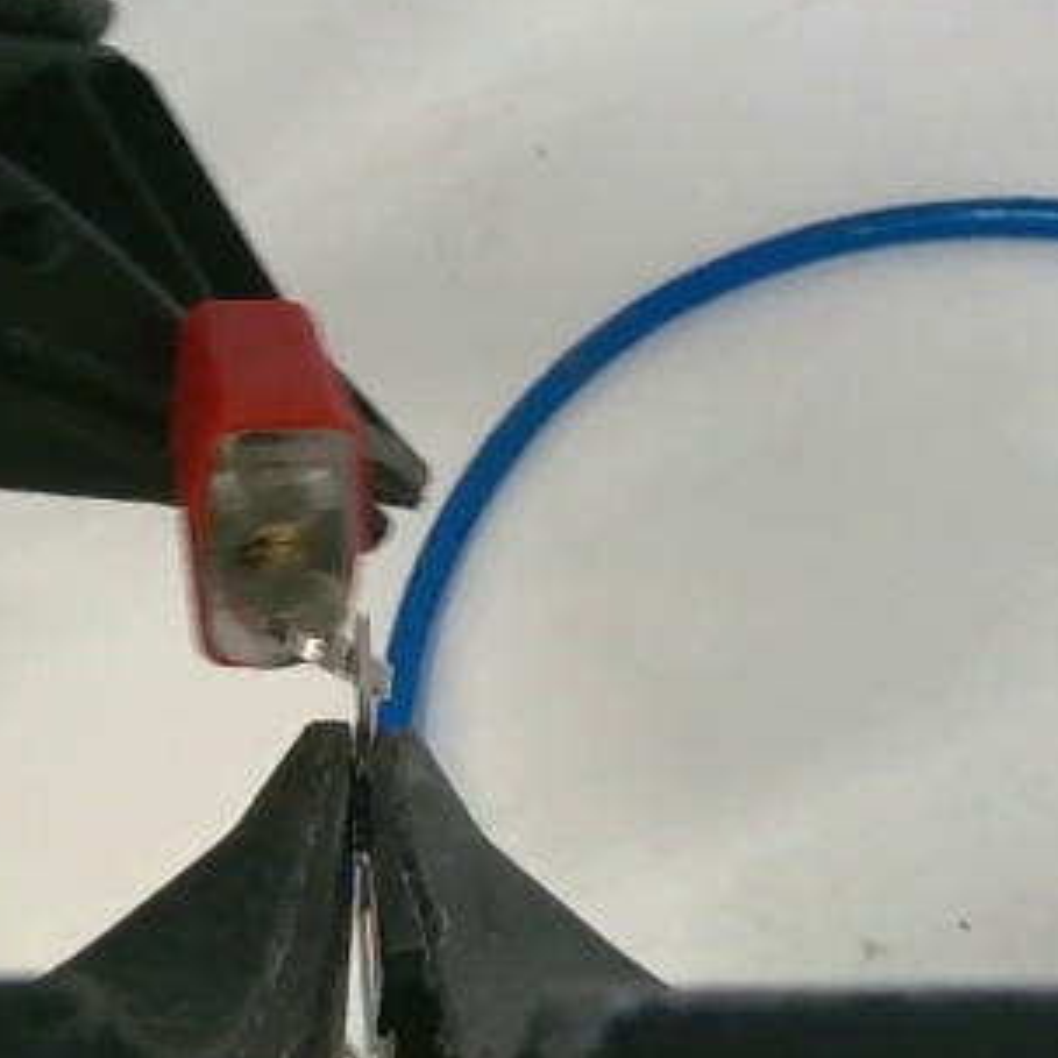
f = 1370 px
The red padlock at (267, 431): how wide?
0.8 inches
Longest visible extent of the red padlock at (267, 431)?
1.7 inches
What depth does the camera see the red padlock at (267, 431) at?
5.7 inches
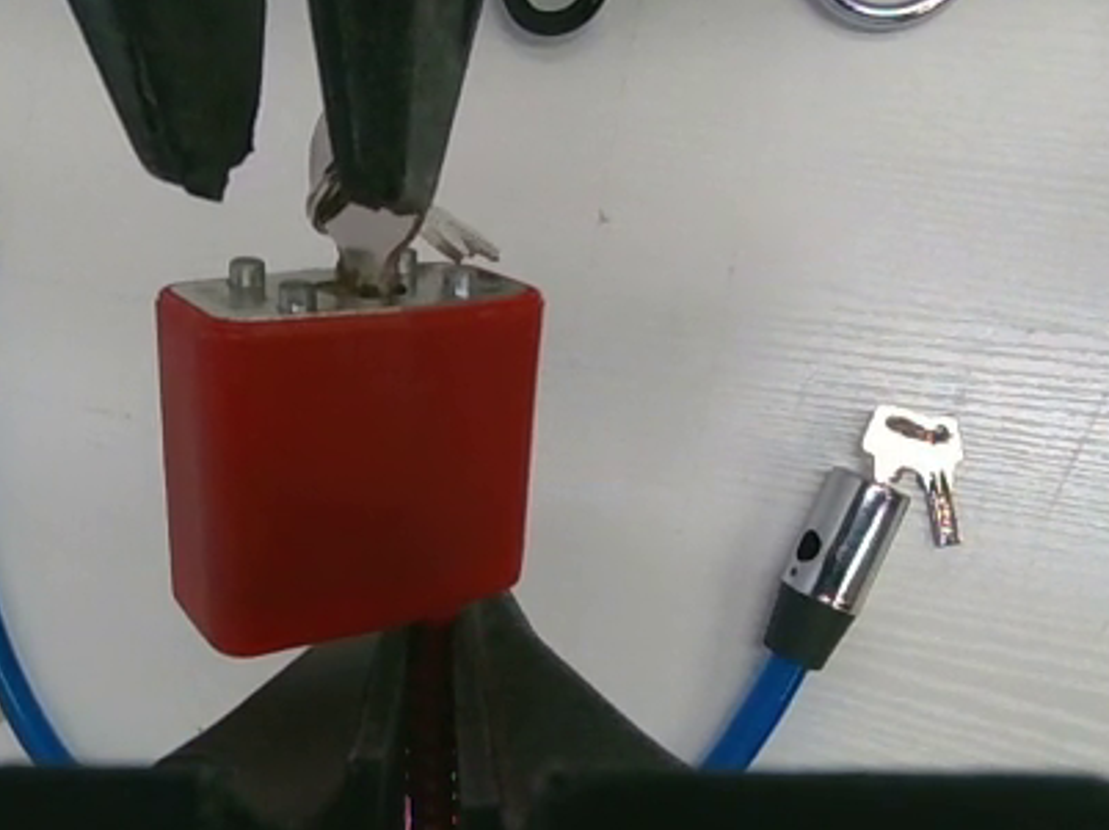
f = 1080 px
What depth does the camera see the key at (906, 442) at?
13.1 inches
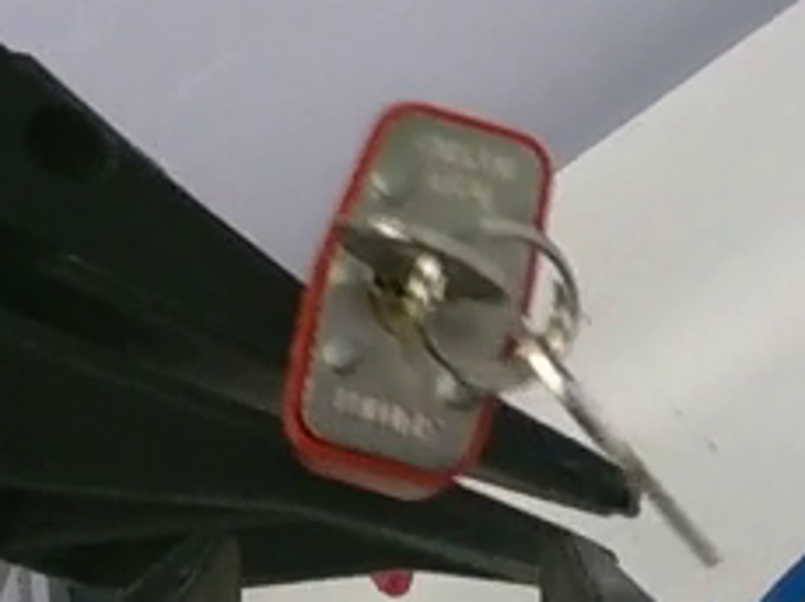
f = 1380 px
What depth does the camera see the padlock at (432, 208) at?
4.8 inches
